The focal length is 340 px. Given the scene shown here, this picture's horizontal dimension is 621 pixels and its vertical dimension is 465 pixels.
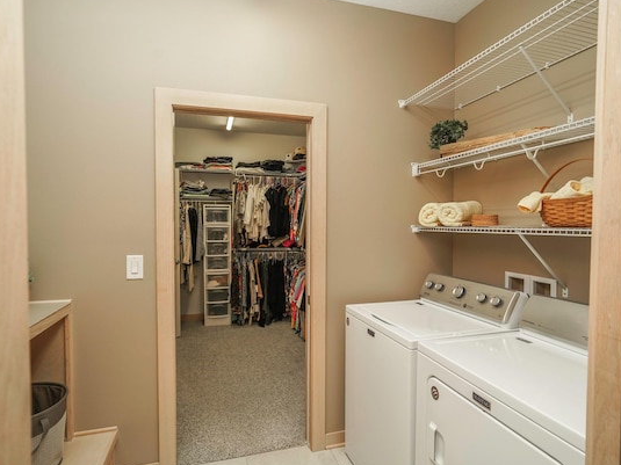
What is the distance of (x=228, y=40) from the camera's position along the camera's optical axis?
73.6 inches

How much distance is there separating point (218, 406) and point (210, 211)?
8.71ft

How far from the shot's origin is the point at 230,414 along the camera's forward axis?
2.45 m

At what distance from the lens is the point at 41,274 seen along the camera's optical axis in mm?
1649

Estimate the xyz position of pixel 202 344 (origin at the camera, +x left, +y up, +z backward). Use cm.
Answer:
(122, -128, -386)

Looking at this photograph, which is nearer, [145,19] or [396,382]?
[396,382]

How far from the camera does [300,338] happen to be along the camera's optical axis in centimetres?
408

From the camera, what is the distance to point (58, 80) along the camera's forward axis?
1649mm

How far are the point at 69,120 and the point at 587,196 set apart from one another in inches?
88.1

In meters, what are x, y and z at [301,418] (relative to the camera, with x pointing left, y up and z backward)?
(0.06, -1.31, -2.40)

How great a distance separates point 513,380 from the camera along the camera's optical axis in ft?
3.44

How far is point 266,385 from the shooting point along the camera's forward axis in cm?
290

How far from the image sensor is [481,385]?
1.05 m

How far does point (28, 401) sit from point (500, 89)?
7.72ft

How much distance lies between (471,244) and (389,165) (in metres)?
0.73

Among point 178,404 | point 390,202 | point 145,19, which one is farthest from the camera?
point 178,404

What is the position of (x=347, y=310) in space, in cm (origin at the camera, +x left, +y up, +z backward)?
(-22, -45, -197)

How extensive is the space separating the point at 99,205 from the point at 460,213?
1.87 m

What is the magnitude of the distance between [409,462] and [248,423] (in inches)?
51.8

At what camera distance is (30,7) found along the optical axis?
162 cm

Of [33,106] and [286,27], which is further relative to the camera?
[286,27]

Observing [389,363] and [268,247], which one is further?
[268,247]

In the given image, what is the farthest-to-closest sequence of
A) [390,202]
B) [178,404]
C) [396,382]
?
[178,404] > [390,202] > [396,382]
